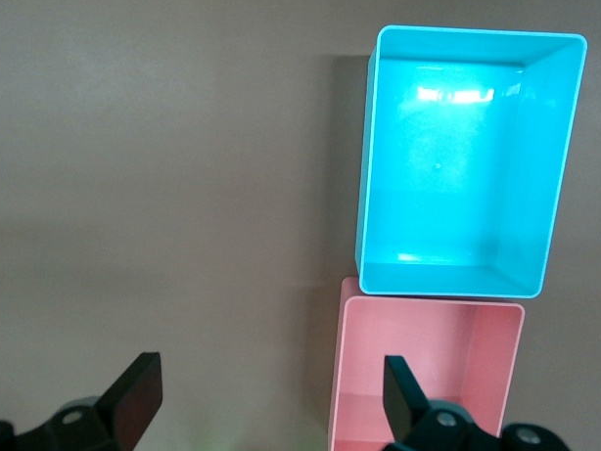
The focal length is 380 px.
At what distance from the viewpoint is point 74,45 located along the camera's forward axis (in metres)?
0.505

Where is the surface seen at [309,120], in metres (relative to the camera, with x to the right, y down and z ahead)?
(0.013, -0.147, 0.532)

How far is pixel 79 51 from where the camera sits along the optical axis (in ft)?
1.663

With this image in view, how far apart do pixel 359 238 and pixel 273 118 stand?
8.08 inches

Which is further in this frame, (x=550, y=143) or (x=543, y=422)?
(x=543, y=422)

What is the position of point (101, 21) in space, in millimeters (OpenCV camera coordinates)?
(-265, -272, 499)

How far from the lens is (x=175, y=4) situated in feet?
1.628

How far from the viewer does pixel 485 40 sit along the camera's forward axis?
44.7 centimetres

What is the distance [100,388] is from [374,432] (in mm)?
466

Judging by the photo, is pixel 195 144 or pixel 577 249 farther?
pixel 577 249

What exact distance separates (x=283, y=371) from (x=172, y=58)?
50.0cm

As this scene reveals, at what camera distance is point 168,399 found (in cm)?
62.7

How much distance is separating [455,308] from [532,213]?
189 mm

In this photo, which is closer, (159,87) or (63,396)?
(159,87)

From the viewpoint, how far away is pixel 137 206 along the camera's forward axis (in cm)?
55.4

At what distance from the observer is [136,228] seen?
0.561 m

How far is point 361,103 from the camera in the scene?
1.734 feet

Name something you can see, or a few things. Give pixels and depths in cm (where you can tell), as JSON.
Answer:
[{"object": "blue bin", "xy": [372, 184]}, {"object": "pink bin", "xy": [485, 381], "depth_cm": 57.2}]
